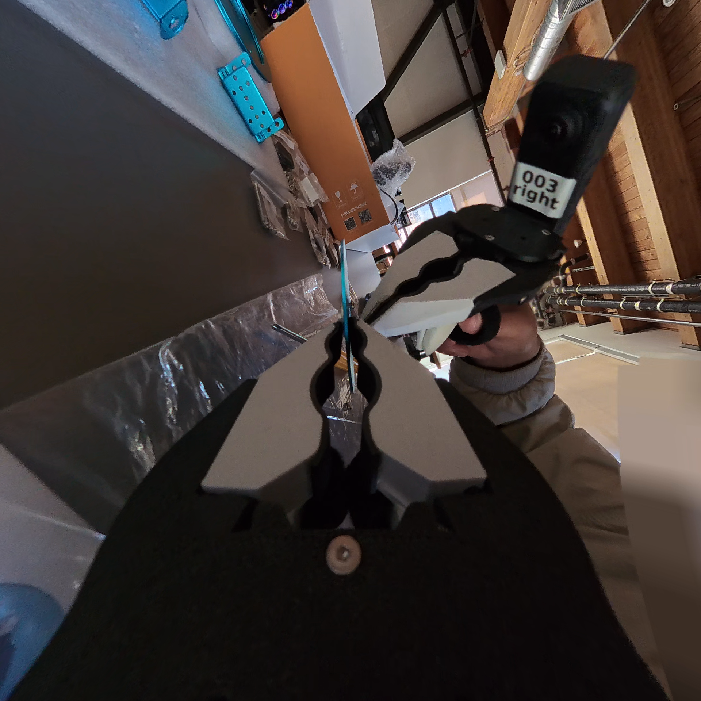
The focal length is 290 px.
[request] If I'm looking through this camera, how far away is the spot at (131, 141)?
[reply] 0.140 metres.
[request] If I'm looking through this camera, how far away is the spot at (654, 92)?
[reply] 2.689 metres.
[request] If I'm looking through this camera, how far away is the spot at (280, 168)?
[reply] 0.317 metres.
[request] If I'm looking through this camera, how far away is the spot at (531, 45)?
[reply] 3.634 metres.
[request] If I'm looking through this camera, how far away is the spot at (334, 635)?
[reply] 0.041 metres.
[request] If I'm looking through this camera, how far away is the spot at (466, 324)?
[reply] 0.192 metres.
